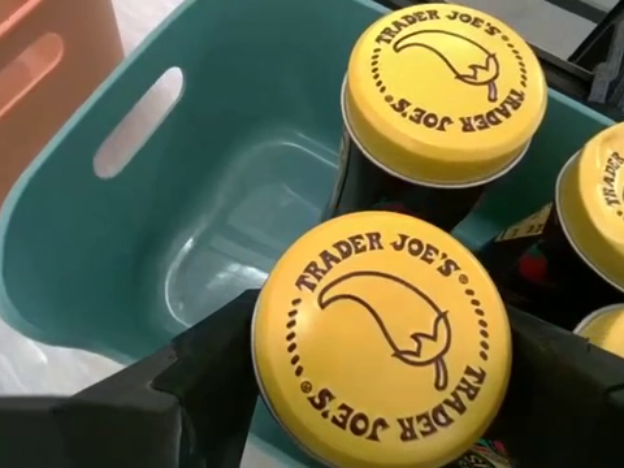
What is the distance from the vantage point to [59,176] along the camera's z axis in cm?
12.6

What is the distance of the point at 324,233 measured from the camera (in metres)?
0.084

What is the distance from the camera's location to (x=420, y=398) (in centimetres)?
7.2

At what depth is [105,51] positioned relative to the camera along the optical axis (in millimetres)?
183

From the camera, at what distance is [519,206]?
17.8 cm

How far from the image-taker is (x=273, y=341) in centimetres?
7.6

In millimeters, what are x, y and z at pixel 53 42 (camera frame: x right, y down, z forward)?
(-97, -72, 160)

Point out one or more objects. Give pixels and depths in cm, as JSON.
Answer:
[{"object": "yellow-lidded spice jar", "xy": [380, 334], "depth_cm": 7.6}, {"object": "teal bin", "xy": [74, 247], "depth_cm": 13.8}]

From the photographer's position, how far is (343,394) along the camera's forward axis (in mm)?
72

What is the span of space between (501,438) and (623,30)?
0.805 ft

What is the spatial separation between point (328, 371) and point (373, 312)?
0.013 m

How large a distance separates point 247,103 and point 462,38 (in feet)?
0.358

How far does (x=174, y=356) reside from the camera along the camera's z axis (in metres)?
0.070

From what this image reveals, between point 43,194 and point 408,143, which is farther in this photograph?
point 43,194

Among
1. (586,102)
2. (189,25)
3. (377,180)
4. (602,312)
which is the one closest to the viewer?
(602,312)

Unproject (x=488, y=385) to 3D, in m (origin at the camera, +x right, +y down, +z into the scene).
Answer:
(0.032, 0.027, 0.074)

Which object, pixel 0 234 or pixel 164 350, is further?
pixel 0 234

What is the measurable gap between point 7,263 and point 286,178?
12.3 cm
